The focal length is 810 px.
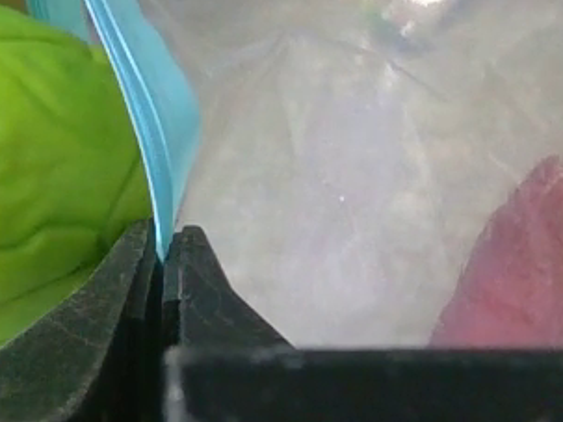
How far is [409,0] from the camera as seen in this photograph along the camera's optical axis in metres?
0.340

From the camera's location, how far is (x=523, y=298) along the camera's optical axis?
0.959 feet

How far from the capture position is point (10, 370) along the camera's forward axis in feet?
0.273

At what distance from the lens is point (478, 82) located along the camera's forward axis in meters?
0.324

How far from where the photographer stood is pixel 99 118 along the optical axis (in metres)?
0.142

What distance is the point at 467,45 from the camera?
329mm

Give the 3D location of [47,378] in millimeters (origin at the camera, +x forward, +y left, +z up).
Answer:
(81, 24, -17)

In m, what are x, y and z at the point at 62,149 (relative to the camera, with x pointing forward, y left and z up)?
(0.135, 0.038, 0.011)

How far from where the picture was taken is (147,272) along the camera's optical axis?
12.1 cm

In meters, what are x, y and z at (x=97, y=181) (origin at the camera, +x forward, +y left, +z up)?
(0.139, 0.032, 0.005)

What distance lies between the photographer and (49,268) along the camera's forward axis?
13.5cm

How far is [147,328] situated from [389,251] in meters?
0.233

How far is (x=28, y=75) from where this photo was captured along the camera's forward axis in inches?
5.35

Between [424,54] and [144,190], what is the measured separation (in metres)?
0.213
